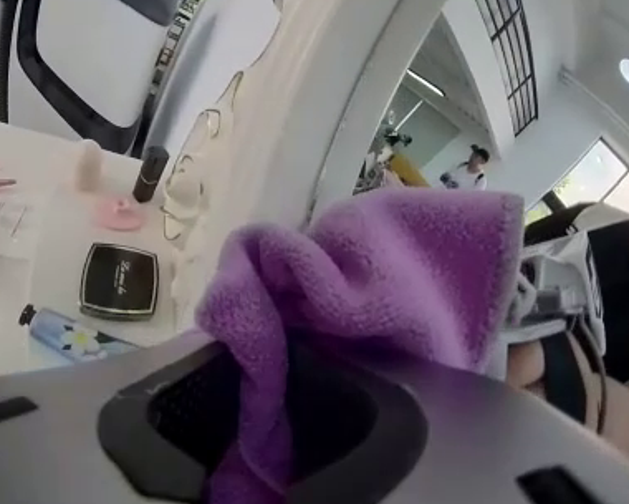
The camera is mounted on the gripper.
the camera and the cloth at pixel (369, 282) less than 2 inches apart? True or false? -> false
Check whether the distance from the camera to the point at (325, 62) is below 7.8 inches. True or false? -> true
How far are the point at (374, 231) and the cloth at pixel (369, 282) from each other? -> around 0.7 inches
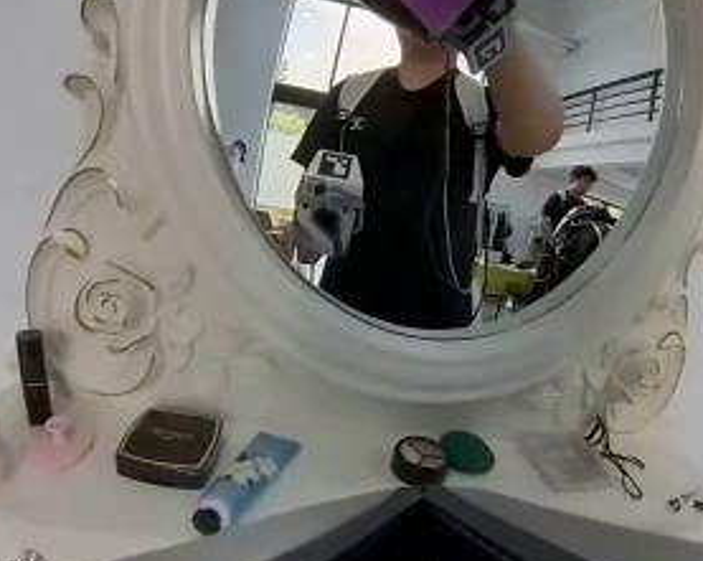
the camera and the point at (447, 450) less than 6.5 inches apart? True or false? -> false
Check whether the distance from the camera to the point at (308, 303) is below 5 inches. True or false? -> false
How far are the point at (133, 135) and the point at (498, 3) from each other? -> around 12.4 inches
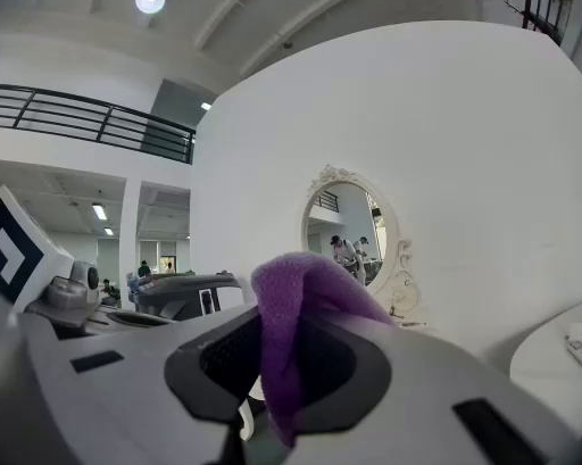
the camera and the point at (432, 184) less than 45 inches apart? True or false? -> true
Check whether the distance from the camera to the cloth at pixel (293, 308) is below 7 inches. True or false? -> true
How far are the point at (204, 231) and the cloth at pixel (293, 308) from each other? -> around 84.8 inches
